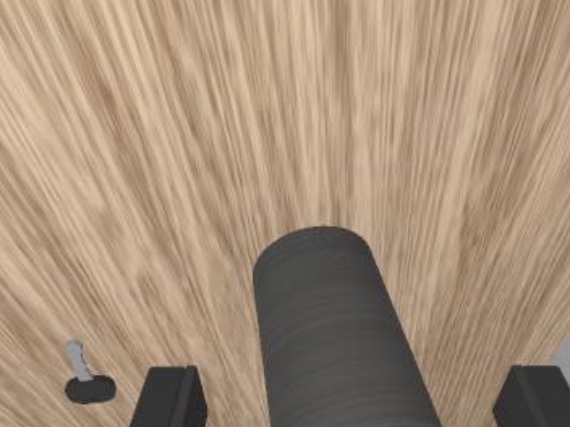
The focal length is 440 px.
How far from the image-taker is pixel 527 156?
0.17 m

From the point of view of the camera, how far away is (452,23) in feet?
0.43

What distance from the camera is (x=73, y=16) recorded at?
116mm

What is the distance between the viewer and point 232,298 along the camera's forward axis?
19.9 centimetres

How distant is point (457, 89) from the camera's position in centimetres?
14.5

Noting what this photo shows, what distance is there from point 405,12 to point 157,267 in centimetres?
12.9

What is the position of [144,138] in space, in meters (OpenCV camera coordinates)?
(-0.044, -0.023, 0.141)

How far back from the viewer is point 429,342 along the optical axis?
0.25 metres

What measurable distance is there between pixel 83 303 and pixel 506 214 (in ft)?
0.61

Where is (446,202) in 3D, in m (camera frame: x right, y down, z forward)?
(0.067, -0.004, 0.179)

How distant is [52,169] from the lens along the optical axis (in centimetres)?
14.3

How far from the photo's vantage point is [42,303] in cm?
18.3

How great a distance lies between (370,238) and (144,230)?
91 mm
